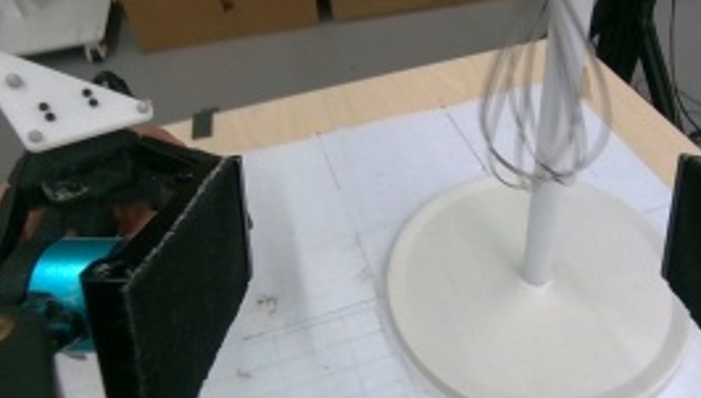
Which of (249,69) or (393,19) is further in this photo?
(393,19)

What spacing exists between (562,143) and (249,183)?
293mm

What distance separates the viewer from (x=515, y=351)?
1.176ft

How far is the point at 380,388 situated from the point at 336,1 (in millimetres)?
1770

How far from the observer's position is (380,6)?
1.985m

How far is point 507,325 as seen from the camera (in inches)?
14.68

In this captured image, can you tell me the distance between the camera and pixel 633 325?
0.358 metres

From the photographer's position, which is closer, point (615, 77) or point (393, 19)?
point (615, 77)

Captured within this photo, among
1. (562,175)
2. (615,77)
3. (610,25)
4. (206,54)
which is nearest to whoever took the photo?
(562,175)

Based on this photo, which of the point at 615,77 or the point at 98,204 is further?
the point at 615,77

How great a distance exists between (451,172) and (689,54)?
1623 mm

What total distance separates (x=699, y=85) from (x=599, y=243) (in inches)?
59.31

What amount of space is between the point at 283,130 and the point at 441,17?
5.020ft

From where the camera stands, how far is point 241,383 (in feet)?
1.249

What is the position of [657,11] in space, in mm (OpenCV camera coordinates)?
(1086, -662, 1905)

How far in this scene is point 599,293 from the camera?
37.9 cm

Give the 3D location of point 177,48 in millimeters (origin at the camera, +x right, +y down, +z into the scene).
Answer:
(-583, -514, 1972)

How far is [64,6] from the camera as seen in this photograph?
2082 mm

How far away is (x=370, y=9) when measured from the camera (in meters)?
1.989

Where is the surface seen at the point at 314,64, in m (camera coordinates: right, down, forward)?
(-0.110, -0.430, 1.820)

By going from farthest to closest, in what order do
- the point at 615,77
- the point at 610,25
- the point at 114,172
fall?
the point at 610,25 > the point at 615,77 > the point at 114,172

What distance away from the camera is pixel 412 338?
0.376m
